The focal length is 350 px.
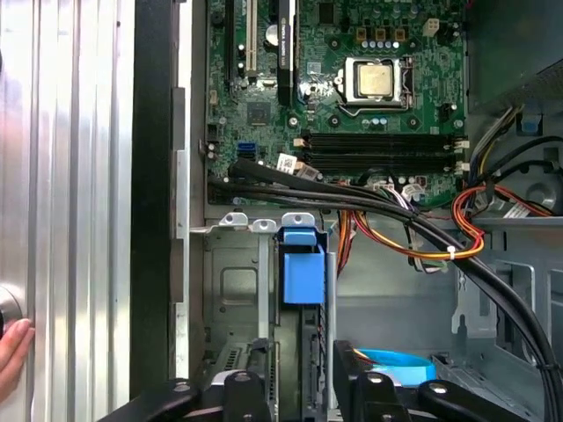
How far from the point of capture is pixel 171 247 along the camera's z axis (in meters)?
0.170

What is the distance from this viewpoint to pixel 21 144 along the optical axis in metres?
0.340

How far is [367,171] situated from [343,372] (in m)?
0.215

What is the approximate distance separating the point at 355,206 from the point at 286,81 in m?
0.107

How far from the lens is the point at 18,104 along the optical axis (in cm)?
34.0

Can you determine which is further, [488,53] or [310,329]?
[488,53]

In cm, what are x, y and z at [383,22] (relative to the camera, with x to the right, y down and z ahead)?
(9.7, -18.5, 33.0)

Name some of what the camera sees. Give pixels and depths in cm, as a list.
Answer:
- disk (298, 280): 18.2 cm

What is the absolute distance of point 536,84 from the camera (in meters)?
0.268

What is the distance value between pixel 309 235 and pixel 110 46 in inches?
12.00

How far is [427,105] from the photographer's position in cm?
32.9

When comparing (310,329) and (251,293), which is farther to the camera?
(251,293)

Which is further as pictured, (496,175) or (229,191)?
(496,175)

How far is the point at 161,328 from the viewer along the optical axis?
0.165 metres

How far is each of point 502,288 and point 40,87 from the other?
439 mm

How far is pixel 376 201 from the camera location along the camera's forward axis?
0.857 feet

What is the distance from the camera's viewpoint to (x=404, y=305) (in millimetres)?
340

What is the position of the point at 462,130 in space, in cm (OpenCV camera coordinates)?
(17.1, -8.0, 32.7)
